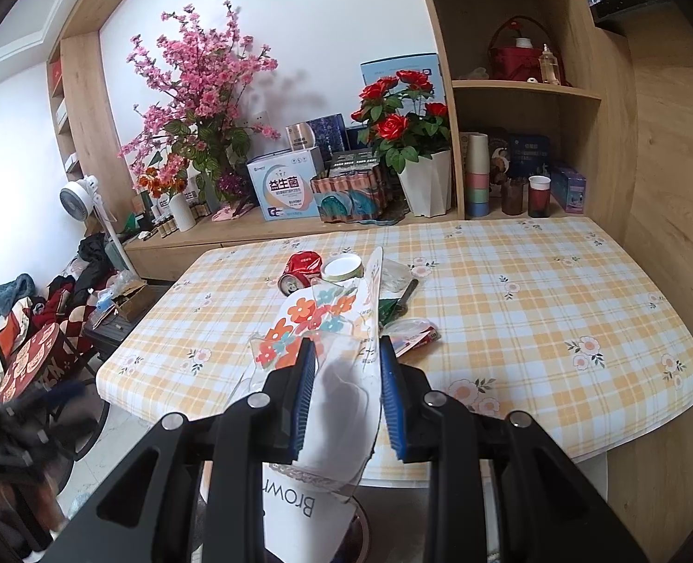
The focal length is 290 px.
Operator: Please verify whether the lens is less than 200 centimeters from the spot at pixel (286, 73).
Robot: Yes.
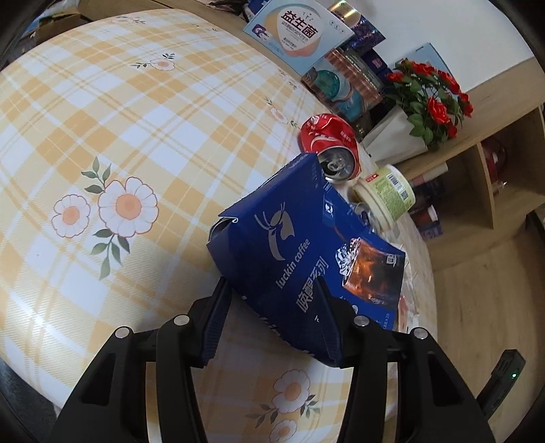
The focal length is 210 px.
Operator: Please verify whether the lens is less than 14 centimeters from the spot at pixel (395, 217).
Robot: No.
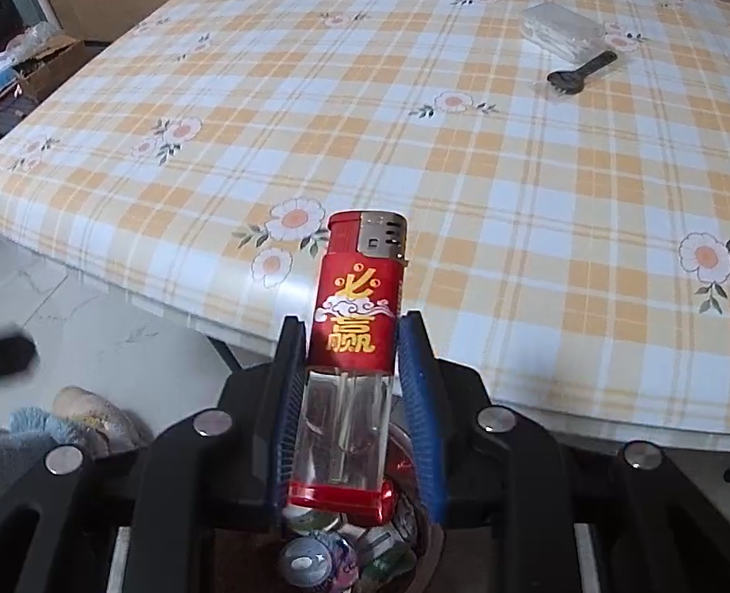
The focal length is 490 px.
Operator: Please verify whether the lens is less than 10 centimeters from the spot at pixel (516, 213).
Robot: No.
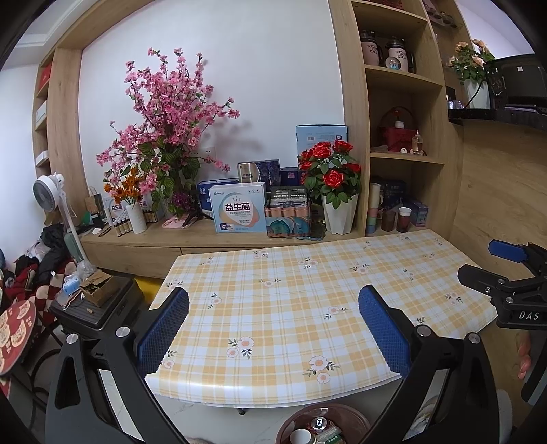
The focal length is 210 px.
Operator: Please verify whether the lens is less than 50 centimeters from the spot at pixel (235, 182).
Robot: No.
